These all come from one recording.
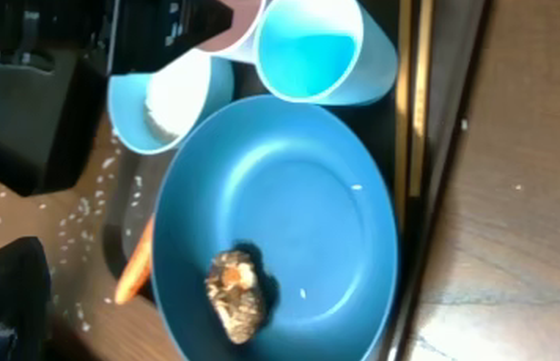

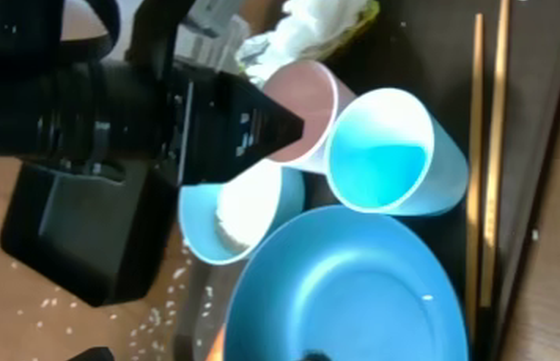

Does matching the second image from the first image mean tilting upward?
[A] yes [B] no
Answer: A
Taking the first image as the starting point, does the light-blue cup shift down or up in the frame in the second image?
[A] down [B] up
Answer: A
